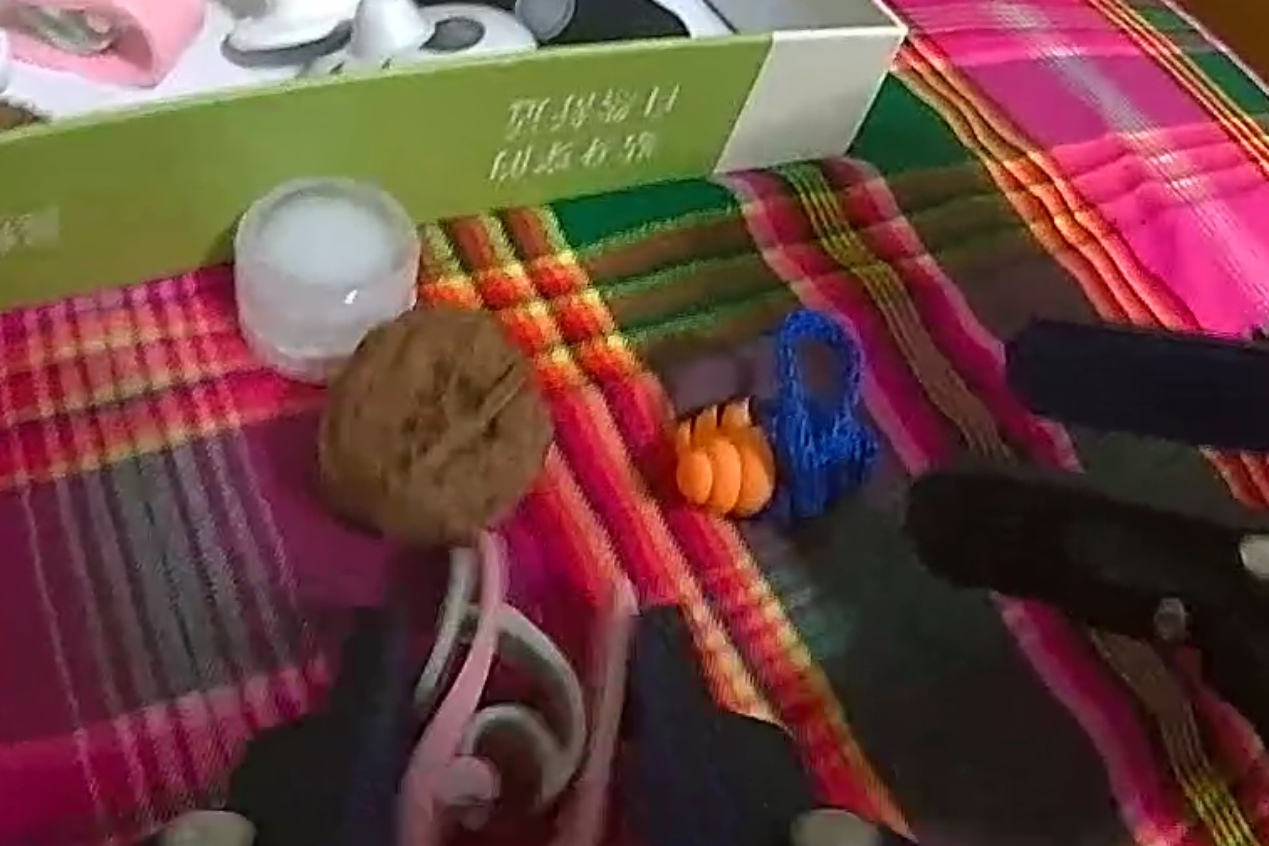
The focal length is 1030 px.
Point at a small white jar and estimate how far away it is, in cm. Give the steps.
Location: (328, 267)
Opposite edges: (240, 331), (396, 202)
Apparent size = sqrt((396 - 240)^2 + (331 - 202)^2) = 202 px
Physical size ≈ 3.0 cm
Depth = focal length * physical size / apparent size = 1030 * 3.0 / 202 = 15.3 cm
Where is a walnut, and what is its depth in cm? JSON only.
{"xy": [433, 427], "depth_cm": 12.6}
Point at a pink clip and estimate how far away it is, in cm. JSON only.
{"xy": [509, 774], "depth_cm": 12.0}
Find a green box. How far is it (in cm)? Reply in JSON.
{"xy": [182, 175], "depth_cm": 14.4}
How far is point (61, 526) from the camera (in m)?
0.13
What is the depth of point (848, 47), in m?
0.18
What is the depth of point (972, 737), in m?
0.14
